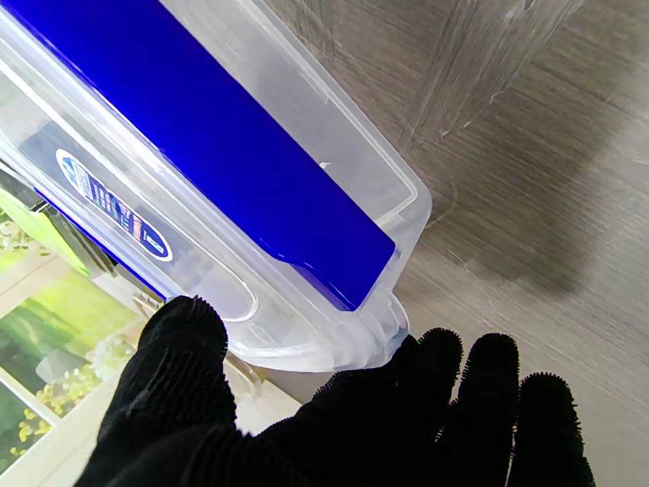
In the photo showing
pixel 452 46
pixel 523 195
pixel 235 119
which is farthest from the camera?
pixel 523 195

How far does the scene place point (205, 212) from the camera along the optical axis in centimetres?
8.9

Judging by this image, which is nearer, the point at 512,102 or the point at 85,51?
the point at 85,51

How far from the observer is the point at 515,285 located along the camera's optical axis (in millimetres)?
162

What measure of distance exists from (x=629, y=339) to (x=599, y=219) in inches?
2.53

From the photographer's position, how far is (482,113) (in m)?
0.12

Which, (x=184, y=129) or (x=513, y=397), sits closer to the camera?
(x=184, y=129)

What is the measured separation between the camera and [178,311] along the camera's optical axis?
0.10 metres

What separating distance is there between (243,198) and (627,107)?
0.333 ft

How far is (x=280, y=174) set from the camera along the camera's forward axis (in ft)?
0.30

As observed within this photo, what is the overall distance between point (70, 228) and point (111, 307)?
10.70 inches

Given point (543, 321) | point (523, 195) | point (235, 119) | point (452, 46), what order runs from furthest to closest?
point (543, 321) → point (523, 195) → point (452, 46) → point (235, 119)

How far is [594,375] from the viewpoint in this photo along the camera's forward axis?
0.17 meters

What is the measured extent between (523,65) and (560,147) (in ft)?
0.09

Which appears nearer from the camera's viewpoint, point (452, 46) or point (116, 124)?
point (116, 124)

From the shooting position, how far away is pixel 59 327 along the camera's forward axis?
58.2 cm

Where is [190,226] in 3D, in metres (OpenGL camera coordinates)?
(-0.034, 0.004, -0.096)

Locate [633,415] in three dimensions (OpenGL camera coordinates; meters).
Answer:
(0.156, -0.086, -0.176)

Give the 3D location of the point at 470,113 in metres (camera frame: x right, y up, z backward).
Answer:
(0.047, 0.042, -0.120)

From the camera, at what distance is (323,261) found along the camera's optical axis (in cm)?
9.3

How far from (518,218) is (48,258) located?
0.76 m

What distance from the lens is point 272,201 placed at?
90 millimetres

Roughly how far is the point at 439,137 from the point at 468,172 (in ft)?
0.06
